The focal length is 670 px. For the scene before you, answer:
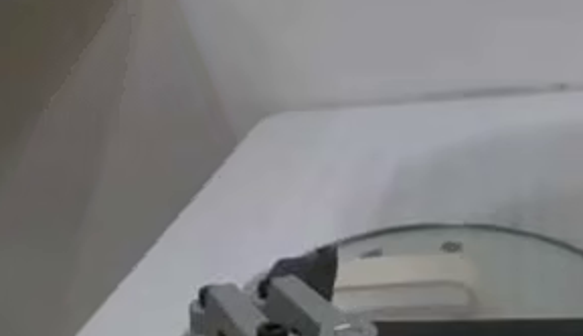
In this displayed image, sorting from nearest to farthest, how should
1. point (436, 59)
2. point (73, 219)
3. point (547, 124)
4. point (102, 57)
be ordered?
point (547, 124) → point (436, 59) → point (102, 57) → point (73, 219)

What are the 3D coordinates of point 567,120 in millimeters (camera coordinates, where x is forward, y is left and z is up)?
(609, -266, 44)

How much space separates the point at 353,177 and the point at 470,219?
0.136 metres

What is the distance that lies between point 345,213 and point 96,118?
16.36 inches

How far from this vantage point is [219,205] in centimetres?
60.7

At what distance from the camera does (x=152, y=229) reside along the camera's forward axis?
0.899m

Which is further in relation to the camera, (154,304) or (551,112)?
(551,112)

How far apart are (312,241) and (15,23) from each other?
0.494m

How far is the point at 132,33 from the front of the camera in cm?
78.5

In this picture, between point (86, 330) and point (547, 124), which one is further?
point (547, 124)

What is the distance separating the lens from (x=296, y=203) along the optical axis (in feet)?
1.895

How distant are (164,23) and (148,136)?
5.65 inches

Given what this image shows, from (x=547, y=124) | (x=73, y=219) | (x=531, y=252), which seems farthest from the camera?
(x=73, y=219)

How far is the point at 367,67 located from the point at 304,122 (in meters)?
0.091

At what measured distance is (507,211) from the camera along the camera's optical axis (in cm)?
48.8

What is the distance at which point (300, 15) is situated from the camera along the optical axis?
2.373ft

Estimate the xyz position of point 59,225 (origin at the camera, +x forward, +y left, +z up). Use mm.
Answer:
(933, 285, -70)

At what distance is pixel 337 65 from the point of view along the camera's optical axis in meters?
0.737

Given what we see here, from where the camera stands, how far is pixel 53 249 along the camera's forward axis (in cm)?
95.5

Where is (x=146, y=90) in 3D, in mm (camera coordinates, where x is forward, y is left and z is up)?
(813, 161, 91)

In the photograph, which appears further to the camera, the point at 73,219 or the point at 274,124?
the point at 73,219

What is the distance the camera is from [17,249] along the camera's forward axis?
3.183 feet

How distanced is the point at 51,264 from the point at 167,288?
0.514 m
